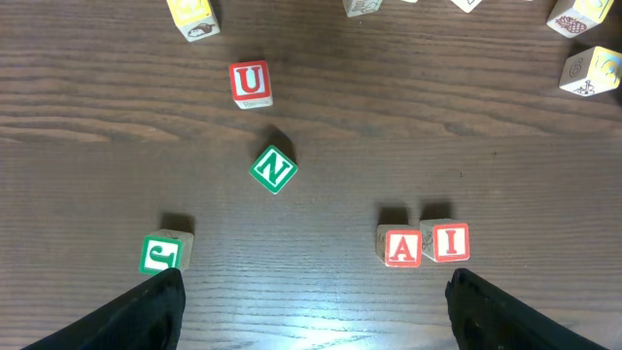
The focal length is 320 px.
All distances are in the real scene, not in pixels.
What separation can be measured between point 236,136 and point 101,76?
0.424 feet

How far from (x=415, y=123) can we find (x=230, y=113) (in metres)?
0.167

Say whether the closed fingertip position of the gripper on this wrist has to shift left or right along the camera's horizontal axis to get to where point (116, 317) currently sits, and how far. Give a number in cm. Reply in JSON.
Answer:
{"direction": "left", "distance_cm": 4.2}

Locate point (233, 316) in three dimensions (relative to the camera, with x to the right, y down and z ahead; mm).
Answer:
(-71, 126, 280)

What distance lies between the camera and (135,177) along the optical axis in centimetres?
27.6

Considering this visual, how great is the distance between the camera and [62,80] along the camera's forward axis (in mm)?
273

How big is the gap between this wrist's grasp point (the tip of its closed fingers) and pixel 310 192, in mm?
190

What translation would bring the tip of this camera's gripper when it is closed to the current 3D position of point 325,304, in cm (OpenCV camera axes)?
(1.1, 8.3, 19.0)

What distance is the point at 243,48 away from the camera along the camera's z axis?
28.1cm

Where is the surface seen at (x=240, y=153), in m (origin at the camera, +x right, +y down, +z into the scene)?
(-0.065, -0.020, 0.281)

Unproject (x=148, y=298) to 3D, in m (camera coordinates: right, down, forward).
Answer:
(-0.041, 0.031, 0.078)

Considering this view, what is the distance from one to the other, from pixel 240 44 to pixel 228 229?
0.544ft

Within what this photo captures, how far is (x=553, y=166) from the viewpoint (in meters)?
0.296

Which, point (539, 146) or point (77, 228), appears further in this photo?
point (539, 146)

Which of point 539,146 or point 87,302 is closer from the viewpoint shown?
point 87,302

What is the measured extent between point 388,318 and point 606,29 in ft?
1.126

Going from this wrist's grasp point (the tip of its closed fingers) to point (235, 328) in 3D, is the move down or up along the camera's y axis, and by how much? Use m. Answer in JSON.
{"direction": "down", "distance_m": 0.103}

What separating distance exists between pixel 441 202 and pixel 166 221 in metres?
0.248

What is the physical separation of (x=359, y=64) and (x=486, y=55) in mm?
121

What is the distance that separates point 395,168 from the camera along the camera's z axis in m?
0.288

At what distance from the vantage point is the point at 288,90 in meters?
0.283

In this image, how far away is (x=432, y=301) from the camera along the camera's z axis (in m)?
0.290

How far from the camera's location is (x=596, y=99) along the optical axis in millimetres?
298

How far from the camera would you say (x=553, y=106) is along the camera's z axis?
29.6 cm

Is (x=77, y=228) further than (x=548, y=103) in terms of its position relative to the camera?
No
